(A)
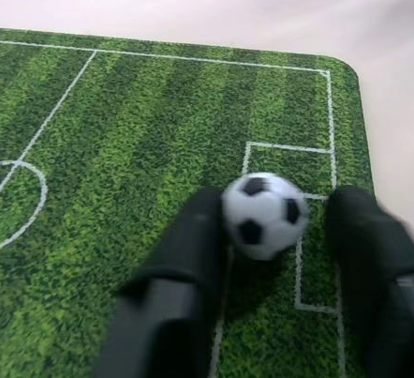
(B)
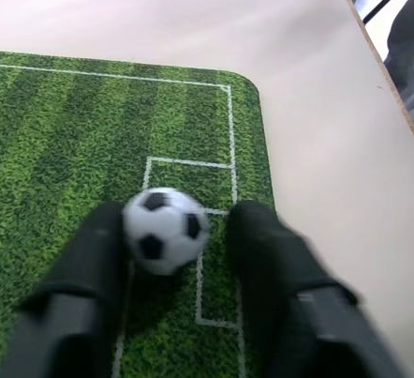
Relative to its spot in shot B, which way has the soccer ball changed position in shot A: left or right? right
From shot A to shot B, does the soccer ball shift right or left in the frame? left
